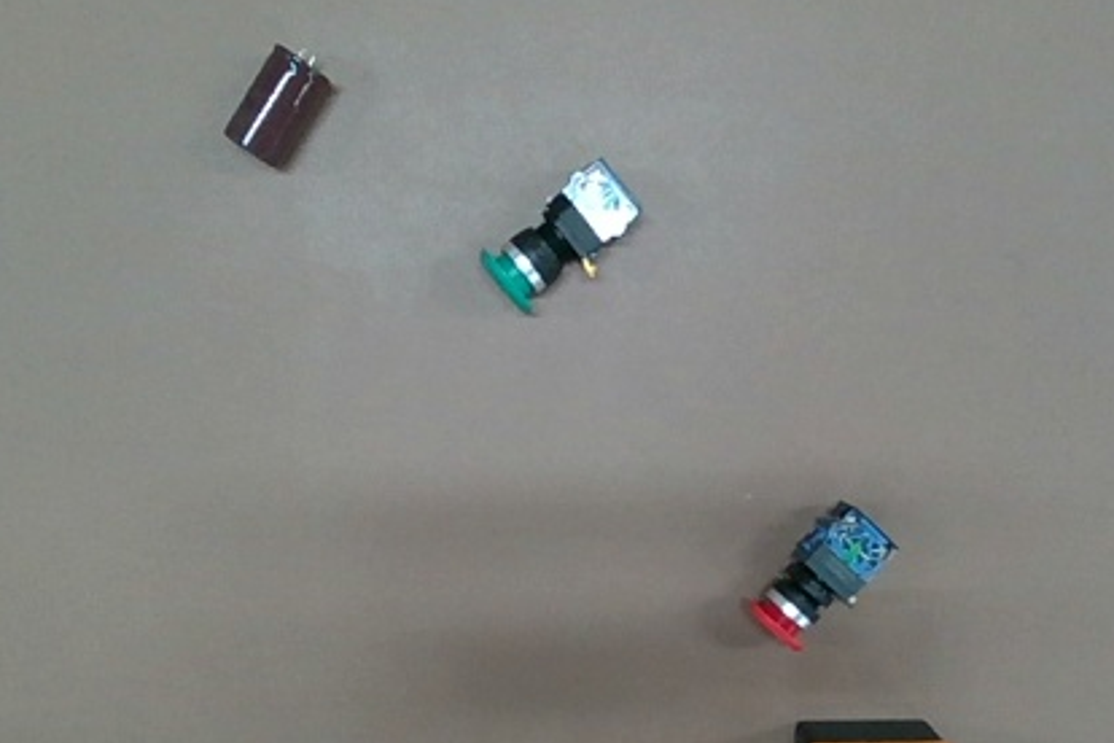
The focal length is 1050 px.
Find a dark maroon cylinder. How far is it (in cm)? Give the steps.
Pixel: (270, 122)
Edge pixels: (251, 154), (309, 60)
Apparent size = √((309 − 251)² + (154 − 60)²) = 110 px
Physical size ≈ 5.3 cm
Distance = focal length × physical size / apparent size = 1050 × 5.3 / 110 = 50.6 cm
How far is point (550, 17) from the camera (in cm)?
51.7
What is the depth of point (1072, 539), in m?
0.569
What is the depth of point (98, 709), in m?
0.576
